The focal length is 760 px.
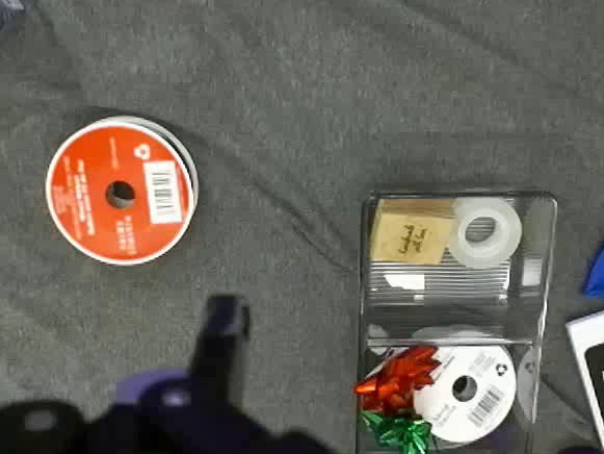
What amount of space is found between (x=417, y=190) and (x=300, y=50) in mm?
129

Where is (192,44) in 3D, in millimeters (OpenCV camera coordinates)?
(-74, -124, 522)

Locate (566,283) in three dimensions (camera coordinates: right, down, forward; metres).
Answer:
(0.200, 0.043, 0.574)

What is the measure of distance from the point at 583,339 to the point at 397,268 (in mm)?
155

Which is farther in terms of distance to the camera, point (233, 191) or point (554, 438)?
point (554, 438)

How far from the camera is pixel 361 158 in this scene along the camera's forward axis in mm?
545

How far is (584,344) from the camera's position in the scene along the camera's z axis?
57.5 centimetres

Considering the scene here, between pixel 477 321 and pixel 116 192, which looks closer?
pixel 116 192

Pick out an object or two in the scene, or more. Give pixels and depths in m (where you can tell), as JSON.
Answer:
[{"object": "green bow", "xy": [401, 433], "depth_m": 0.550}, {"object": "red spool", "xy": [109, 225], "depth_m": 0.536}, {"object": "white spool", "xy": [487, 368], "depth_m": 0.564}, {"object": "tape roll", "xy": [503, 237], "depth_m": 0.549}, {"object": "clear tray", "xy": [456, 314]}, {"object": "red bow", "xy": [399, 378], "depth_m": 0.540}]

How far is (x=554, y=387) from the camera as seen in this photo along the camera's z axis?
1.958 ft

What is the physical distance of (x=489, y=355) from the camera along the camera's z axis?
0.56 m

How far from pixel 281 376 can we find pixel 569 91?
302 mm

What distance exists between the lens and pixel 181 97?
533 mm

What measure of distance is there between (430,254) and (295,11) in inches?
7.57

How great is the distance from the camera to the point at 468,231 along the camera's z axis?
1.803 feet

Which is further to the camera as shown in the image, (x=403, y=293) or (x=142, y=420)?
(x=403, y=293)

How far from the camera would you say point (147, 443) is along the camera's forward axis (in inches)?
4.32

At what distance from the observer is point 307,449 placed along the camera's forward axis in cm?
9.5
